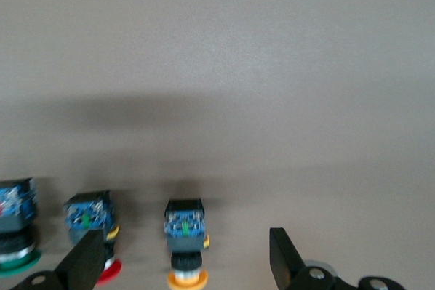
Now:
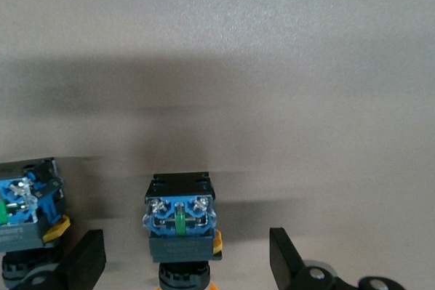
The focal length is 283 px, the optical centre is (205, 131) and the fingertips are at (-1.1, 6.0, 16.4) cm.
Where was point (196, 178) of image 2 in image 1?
[193, 201]
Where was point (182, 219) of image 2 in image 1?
[186, 225]
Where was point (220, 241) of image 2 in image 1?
[207, 240]
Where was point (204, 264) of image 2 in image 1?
[198, 252]
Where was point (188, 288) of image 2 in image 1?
[188, 266]
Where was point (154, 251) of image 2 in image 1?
[169, 245]
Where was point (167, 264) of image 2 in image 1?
[177, 253]
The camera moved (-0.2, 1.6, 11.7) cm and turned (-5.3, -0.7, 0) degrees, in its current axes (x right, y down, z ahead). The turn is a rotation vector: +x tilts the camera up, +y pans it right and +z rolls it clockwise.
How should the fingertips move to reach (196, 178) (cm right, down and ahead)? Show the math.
Match in image 1: (193, 201)
Lens distortion: small
Corrected for the turn = (193, 201) rotated by (5.3, 0.7, 0) degrees = (197, 174)
Parallax in y = 174 - 178 = -4 px, too small to triangulate
Estimated depth: about 15.7 cm
Right of the camera = (x - centre x) * depth / focal length = (196 - 205) * 15.7 / 283 = -0.5 cm
Down from the camera = (y - centre y) * depth / focal length = (178 - 131) * 15.7 / 283 = 2.6 cm
Offset = (right, down, depth) - fingertips = (-0.5, 2.6, 15.7) - (-1.1, 6.0, 16.4) = (0.6, -3.4, -0.7) cm
Would the fingertips close on that exact spot? no
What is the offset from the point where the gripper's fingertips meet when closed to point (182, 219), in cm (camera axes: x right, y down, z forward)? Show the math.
Match in image 1: (186, 225)
Lens distortion: small
Corrected for the turn = (186, 225) rotated by (5.3, 0.7, 0) degrees = (190, 197)
Parallax in y = 197 - 219 = -22 px
Pixels from centre = 197 - 131 = 66 px
Depth = (focal length * move down - pixels from centre * move ahead) / parallax = (283 * 1.6 - 66 * 11.7) / (-22) = (452.8 - 772.2) / (-22) = -319.4 / (-22) = 14.5 cm
Right of the camera = (x - centre x) * depth / focal length = (182 - 205) * 14.5 / 283 = -1.2 cm
Down from the camera = (y - centre y) * depth / focal length = (219 - 131) * 14.5 / 283 = 4.5 cm
Offset = (right, down, depth) - fingertips = (-1.2, 4.5, 14.5) - (-1.1, 6.0, 16.4) = (-0.1, -1.5, -1.9) cm
Would the fingertips close on that exact spot? maybe
